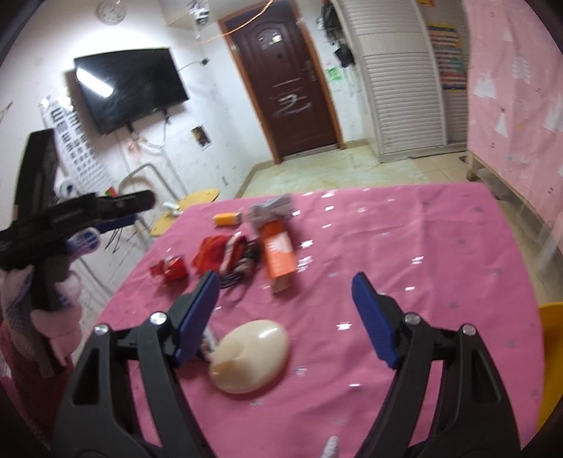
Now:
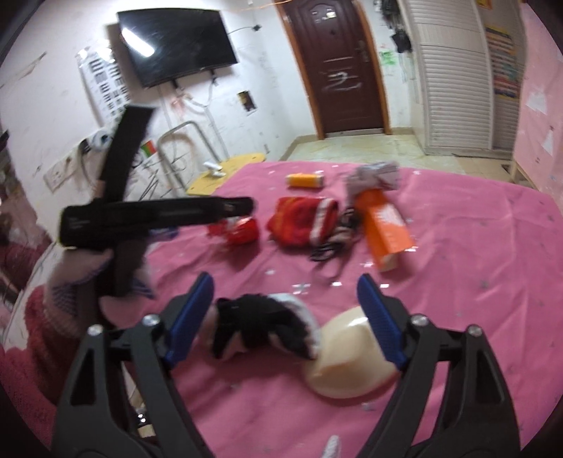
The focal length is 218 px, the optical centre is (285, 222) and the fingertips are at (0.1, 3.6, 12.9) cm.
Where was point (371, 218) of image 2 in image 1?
[265, 248]
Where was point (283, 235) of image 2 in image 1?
[202, 269]
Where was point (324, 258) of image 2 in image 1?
[231, 285]
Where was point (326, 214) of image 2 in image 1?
[232, 249]
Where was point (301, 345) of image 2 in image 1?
[198, 350]
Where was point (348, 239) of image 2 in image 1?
[247, 268]
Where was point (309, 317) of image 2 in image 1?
[205, 331]
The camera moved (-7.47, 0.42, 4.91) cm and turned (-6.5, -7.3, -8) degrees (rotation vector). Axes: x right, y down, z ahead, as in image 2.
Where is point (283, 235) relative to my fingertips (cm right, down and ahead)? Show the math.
Match in image 1: (202, 269)
Lens distortion: too large to triangulate
Estimated depth ≈ 22.8 cm
Right of the camera = (x - centre x) × depth / focal length = (283 - 285) × 22.8 / 218 = -0.2 cm
Down from the camera = (y - centre y) × depth / focal length = (235 - 222) × 22.8 / 218 = 1.4 cm
Offset = (right, down, depth) - fingertips = (-0.2, 1.4, 22.8) - (0.1, 3.6, 12.9) = (-0.3, -2.2, 9.9) cm
Between the fingers? no
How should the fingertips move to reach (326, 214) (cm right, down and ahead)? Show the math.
Match in image 1: (232, 249)
Lens distortion: small
Without the rotation = (232, 249) rotated by (6.5, 7.3, 8) degrees = (259, 218)
Shift in x = 259 - 326 = -67 px
Pixels from centre = 259 - 285 = -26 px
Depth = (focal length × move right - pixels from centre × move ahead) / shift = (218 × (-7.47) - (-26) × 4.91) / (-67) = (-1628.46 - (-127.66)) / (-67) = -1500.8 / (-67) = 22.4 cm
Right of the camera = (x - centre x) × depth / focal length = (326 - 285) × 22.4 / 218 = 4.2 cm
Down from the camera = (y - centre y) × depth / focal length = (214 - 222) × 22.4 / 218 = -0.8 cm
Offset = (right, down, depth) - fingertips = (4.2, -0.8, 22.4) - (0.1, 3.6, 12.9) = (4.1, -4.4, 9.5) cm
Between the fingers? no
